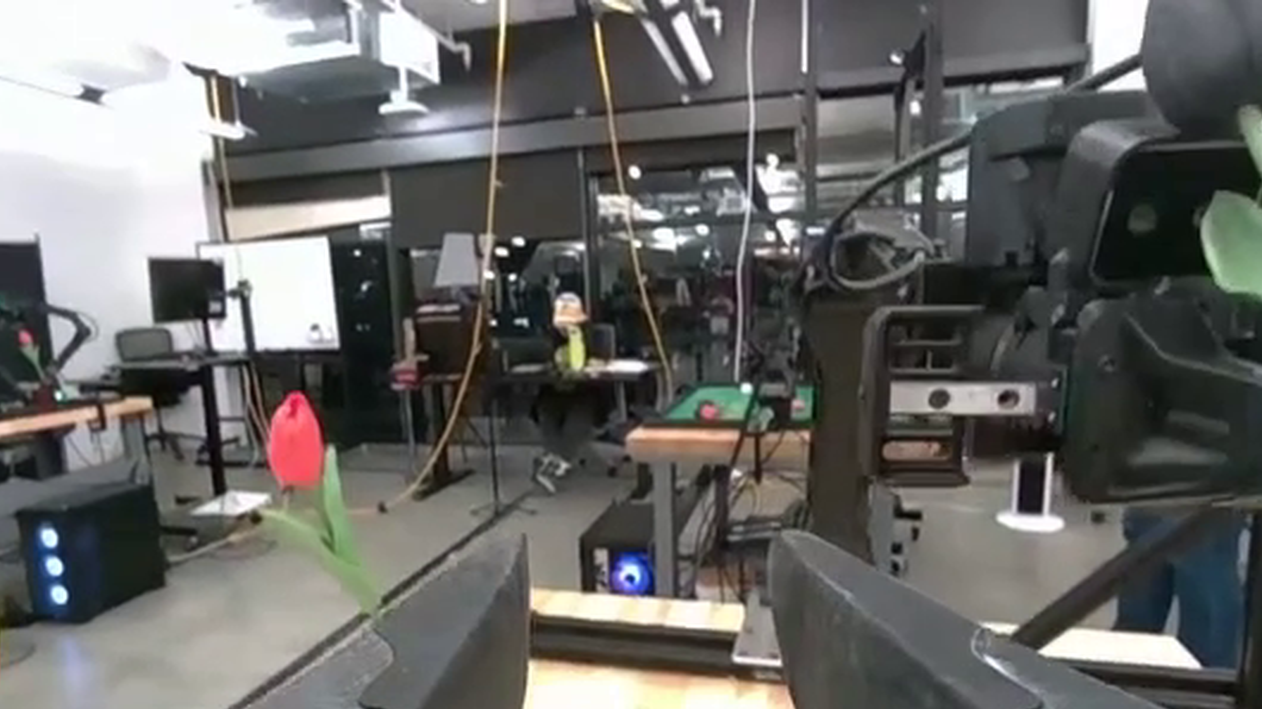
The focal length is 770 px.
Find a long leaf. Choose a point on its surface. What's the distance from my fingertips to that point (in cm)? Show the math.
Where the fingertips would meet: pixel (650, 570), depth ≈ 11.0 cm
Long leaf: pixel (289, 524), depth ≈ 45.5 cm
Ahead = object depth - fingertip depth = 45.5 - 11.0 = 34.5 cm
Right of the fingertips ≈ -18.2 cm
Down from the fingertips ≈ 3.4 cm
Total distance = √(ahead² + right² + down²) = √(34.5² + (-18.2)² + 3.4²) = 39.2 cm
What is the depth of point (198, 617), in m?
3.162
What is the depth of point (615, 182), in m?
5.077
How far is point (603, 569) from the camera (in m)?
2.435
